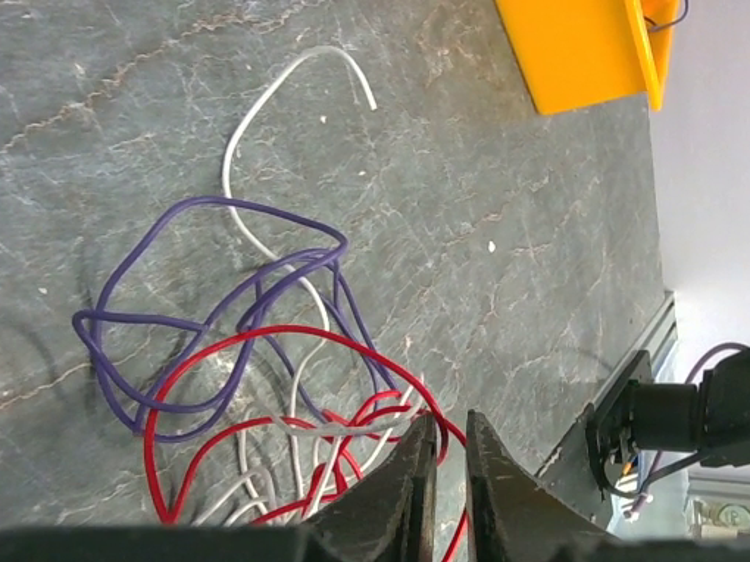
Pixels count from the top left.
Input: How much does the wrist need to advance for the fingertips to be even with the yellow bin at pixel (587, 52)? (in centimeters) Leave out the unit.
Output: 26.5
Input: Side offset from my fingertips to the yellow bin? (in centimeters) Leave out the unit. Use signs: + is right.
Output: 7.9
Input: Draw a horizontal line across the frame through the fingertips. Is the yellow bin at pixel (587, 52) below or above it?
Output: above
